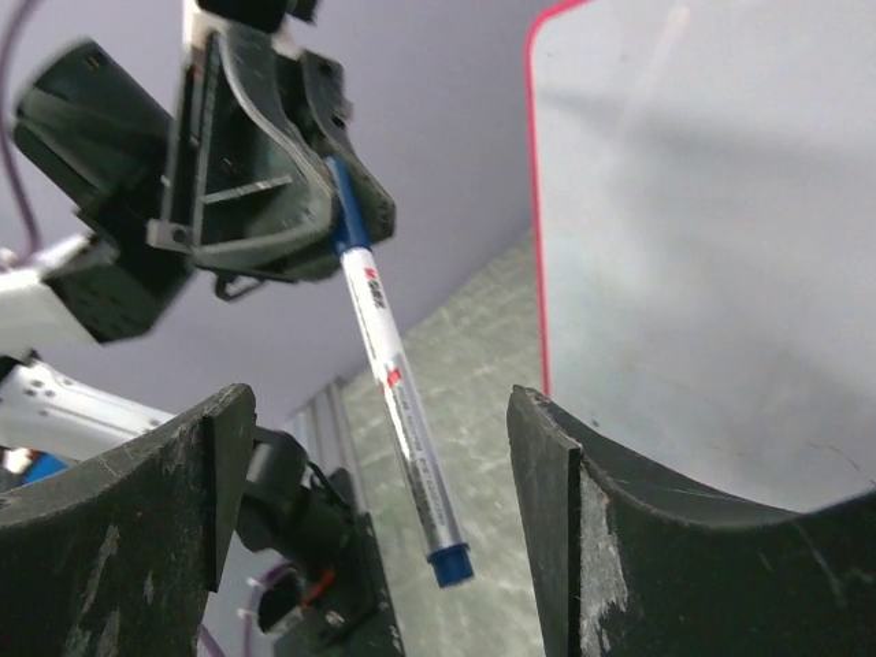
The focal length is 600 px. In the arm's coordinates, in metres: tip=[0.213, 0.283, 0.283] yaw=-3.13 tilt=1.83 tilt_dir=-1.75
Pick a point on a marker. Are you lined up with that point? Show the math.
Marker: at (448, 553)
Going straight down, the gripper lands at: (404, 424)
Error right in the picture ≈ 0.000 m
Error up in the picture ≈ -0.029 m
Picture right, in the arm's axes = (cos(yaw), sin(yaw)) = (cos(-3.13), sin(-3.13)) = (-1.000, -0.012)
Picture up, in the arm's axes = (-sin(yaw), cos(yaw)) = (0.012, -1.000)
Move = error right × picture right + error up × picture up = 0.000 × (-1.000, -0.012) + (-0.029) × (0.012, -1.000) = (0.000, 0.029) m
Target = tip + move = (0.213, 0.283) + (0.000, 0.029) = (0.213, 0.312) m
Distance to move = √(0.000² + 0.029²) = 0.029 m
Lined up (within 0.02 m)? 0.029 ≥ 0.02, so no
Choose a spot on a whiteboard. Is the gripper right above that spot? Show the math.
Whiteboard: at (754, 123)
Going straight down, the gripper lands at: (404, 424)
Error right in the picture ≈ 0.155 m
Error up in the picture ≈ 0.172 m
Picture right, in the arm's axes = (cos(yaw), sin(yaw)) = (cos(-3.13), sin(-3.13)) = (-1.000, -0.012)
Picture up, in the arm's axes = (-sin(yaw), cos(yaw)) = (0.012, -1.000)
Move = error right × picture right + error up × picture up = 0.155 × (-1.000, -0.012) + 0.172 × (0.012, -1.000) = (-0.153, -0.174) m
Target = tip + move = (0.213, 0.283) + (-0.153, -0.174) = (0.060, 0.109) m
Distance to move = √((-0.153)² + (-0.174)²) = 0.232 m
Lined up (within 0.02 m)? 0.232 ≥ 0.02, so no
